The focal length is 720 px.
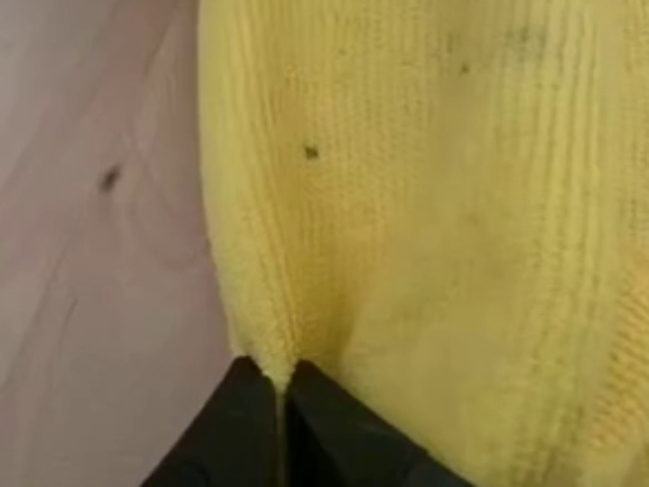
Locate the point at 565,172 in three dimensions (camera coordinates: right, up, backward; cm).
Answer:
(3.4, 1.0, -11.2)

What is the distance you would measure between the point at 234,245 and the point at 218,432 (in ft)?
0.137

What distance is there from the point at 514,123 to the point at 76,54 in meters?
0.083

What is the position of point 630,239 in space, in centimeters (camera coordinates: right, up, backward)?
(4.9, 0.0, -12.7)

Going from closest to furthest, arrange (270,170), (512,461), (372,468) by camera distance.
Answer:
(372,468)
(512,461)
(270,170)

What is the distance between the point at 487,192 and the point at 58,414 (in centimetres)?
7.8

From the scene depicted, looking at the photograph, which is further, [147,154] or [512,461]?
[147,154]

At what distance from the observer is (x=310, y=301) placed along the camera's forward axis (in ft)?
0.381

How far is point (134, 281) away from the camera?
125mm

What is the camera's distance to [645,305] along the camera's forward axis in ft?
0.395

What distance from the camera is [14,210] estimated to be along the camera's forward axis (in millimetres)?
128

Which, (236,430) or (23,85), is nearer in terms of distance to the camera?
(236,430)

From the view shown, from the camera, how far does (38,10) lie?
0.468ft

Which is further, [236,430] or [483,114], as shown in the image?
[483,114]

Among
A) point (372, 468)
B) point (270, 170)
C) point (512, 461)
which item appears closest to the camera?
point (372, 468)

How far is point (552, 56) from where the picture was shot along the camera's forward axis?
119 mm

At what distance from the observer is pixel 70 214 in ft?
0.421

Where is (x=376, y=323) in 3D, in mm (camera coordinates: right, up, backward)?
(8, -13, -116)

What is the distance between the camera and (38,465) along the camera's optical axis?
0.113 metres

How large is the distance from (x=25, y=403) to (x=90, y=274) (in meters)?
0.025

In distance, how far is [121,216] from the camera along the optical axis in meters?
0.128

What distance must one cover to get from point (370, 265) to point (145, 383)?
4.3 cm
